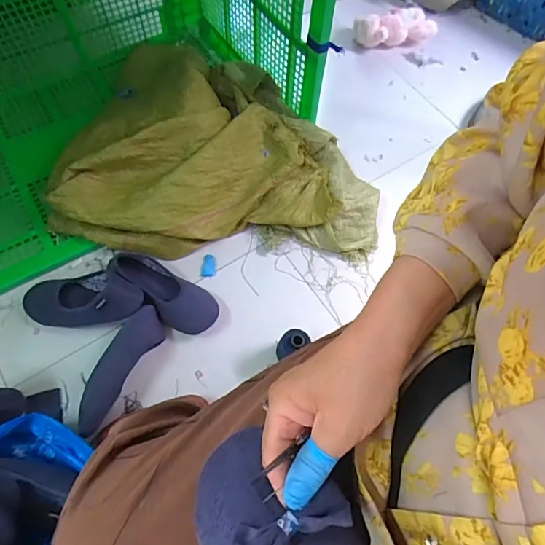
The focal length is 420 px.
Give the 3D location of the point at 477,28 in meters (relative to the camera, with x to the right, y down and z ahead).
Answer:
(0.639, -0.760, 1.316)

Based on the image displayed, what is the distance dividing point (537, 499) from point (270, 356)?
0.685 m

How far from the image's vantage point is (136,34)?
1.167 m

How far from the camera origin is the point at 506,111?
0.281m

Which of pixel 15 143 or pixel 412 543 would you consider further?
pixel 15 143

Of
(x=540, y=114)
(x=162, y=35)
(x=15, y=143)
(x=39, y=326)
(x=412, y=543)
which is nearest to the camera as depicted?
(x=540, y=114)

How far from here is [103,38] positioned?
1130 mm

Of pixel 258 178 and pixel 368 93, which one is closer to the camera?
pixel 258 178

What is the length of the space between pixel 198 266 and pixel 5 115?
0.661 m

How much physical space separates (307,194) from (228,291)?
279mm

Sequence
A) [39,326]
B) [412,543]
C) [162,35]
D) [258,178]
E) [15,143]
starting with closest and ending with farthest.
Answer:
[412,543] < [39,326] < [258,178] < [15,143] < [162,35]

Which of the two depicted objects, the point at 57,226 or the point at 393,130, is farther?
the point at 393,130

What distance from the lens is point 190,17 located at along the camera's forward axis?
1.198 m

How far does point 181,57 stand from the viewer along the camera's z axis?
0.890 metres

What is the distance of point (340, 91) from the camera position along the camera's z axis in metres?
1.185

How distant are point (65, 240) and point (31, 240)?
7.6 centimetres

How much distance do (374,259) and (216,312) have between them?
37.0cm

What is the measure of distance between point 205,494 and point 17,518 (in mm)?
507

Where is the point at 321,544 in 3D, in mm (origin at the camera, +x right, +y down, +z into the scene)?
(30, 168, 261)

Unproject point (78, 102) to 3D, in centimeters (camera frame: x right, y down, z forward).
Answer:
(-52.8, -46.2, 114.7)

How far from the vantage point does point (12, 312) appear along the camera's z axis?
873mm

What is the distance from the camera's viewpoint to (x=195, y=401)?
2.512 feet

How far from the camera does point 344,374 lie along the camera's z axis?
0.253 meters
